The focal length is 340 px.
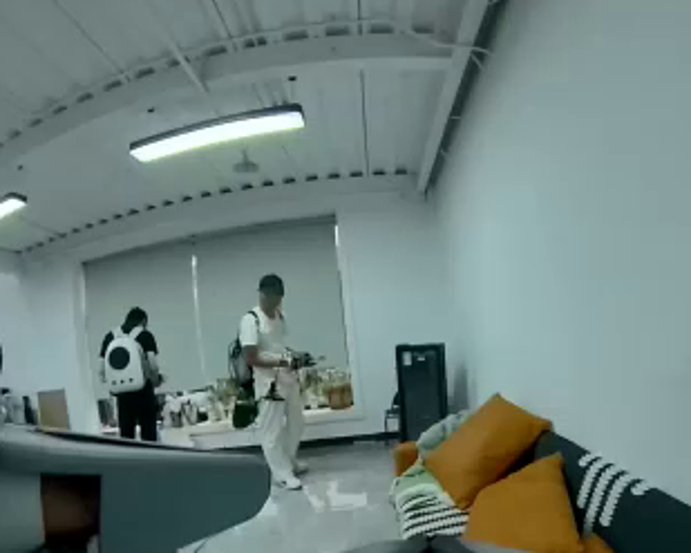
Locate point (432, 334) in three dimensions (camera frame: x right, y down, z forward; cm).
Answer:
(91.8, 60.1, 349.4)

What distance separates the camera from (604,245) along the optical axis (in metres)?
0.894

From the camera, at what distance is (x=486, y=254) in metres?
2.073

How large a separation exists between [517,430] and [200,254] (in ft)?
13.646

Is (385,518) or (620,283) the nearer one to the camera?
(620,283)

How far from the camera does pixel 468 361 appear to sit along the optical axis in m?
2.491

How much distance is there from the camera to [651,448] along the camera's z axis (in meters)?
0.573

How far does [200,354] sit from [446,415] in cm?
310.4

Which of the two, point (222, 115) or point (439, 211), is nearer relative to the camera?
point (222, 115)

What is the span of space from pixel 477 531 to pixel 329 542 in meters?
1.239

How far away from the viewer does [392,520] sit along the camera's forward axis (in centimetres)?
172.9

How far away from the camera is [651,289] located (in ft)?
2.199

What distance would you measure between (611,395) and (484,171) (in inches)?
66.81

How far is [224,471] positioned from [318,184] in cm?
408.2

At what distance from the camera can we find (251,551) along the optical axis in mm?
1678

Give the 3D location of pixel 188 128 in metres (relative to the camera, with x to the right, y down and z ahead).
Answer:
(-1.029, -0.982, 2.253)

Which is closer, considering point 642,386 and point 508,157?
point 642,386

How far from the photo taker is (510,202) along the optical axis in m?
1.678

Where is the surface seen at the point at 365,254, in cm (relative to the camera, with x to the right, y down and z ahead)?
(21.6, -24.9, 383.0)

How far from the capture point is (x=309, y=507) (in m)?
2.174

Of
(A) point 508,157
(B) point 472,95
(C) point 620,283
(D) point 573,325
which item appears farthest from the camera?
(B) point 472,95

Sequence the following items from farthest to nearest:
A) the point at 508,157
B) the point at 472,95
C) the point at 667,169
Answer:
the point at 472,95, the point at 508,157, the point at 667,169

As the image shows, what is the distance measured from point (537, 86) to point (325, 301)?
3.053 meters
